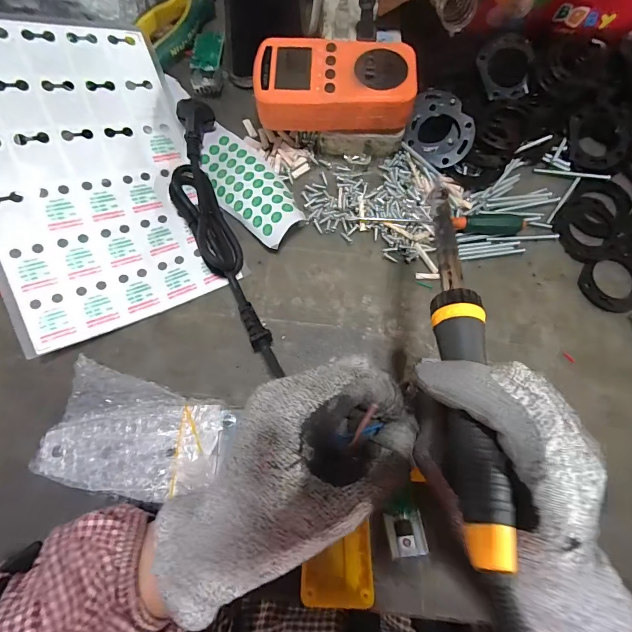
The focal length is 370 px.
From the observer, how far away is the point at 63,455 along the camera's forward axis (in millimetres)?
260

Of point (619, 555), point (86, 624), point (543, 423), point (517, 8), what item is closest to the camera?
point (543, 423)

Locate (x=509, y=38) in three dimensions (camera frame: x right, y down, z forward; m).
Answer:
(0.176, -0.253, 0.336)

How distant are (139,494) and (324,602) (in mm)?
139

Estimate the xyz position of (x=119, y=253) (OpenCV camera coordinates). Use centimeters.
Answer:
(-16.5, -5.2, 30.9)

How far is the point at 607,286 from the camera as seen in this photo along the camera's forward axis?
0.310 metres

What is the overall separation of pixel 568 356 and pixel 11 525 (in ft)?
1.438

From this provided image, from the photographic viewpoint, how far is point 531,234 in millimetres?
324

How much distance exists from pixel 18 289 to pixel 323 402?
26.1 centimetres

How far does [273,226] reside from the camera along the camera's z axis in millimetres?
308

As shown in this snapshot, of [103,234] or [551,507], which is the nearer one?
[551,507]

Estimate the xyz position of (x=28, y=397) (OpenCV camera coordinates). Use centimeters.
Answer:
(-22.2, 6.3, 28.5)

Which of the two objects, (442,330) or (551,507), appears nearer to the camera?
(551,507)

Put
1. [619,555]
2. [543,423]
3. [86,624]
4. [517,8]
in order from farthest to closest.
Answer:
1. [517,8]
2. [619,555]
3. [86,624]
4. [543,423]

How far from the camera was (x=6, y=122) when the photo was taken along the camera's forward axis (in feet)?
0.922

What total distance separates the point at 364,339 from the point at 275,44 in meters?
0.252

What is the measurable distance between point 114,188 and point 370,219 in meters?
0.223

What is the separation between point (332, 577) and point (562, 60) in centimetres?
46.4

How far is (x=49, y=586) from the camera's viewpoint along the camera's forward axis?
170mm

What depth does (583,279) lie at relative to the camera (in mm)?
314

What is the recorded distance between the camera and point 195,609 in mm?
166

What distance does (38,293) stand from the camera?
28.5cm
